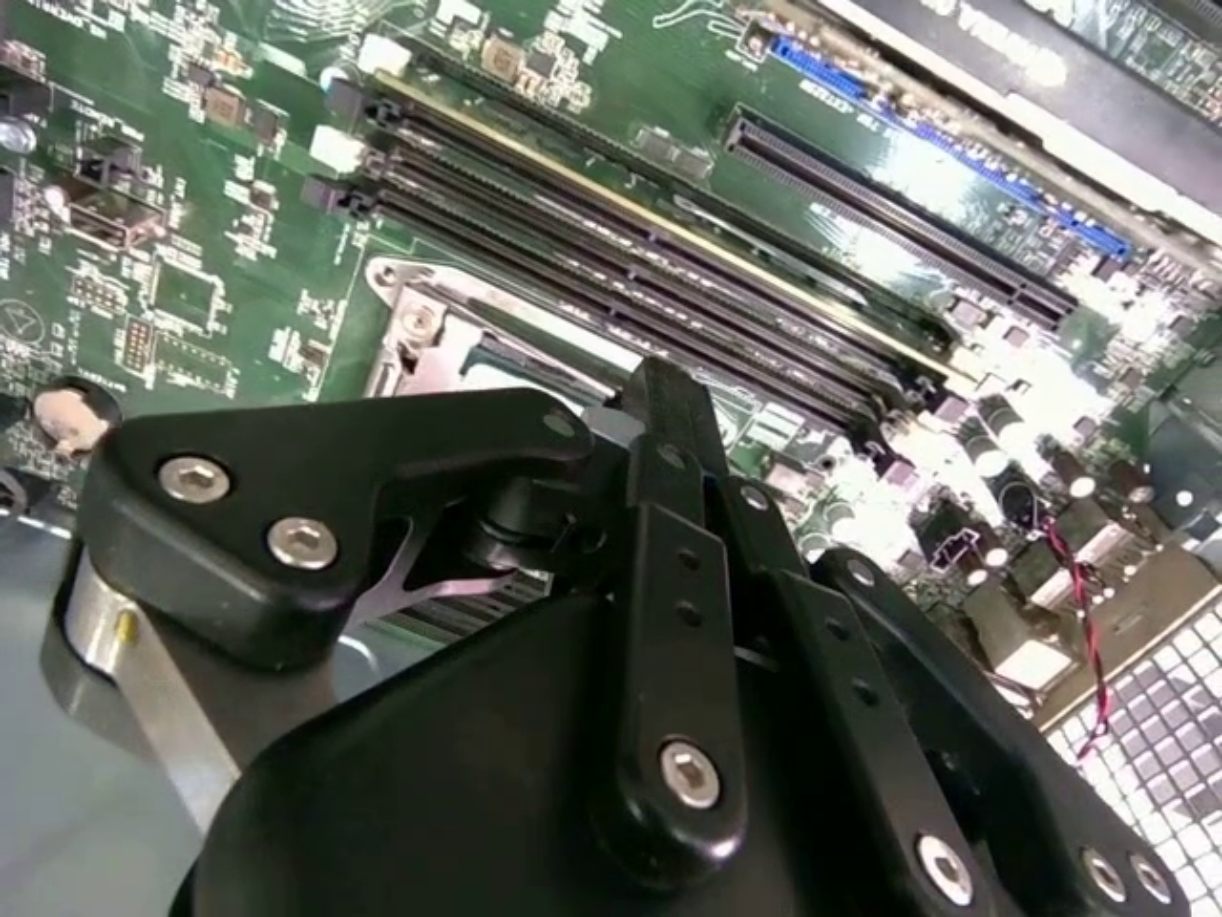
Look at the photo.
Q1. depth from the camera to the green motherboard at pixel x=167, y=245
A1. 0.188m

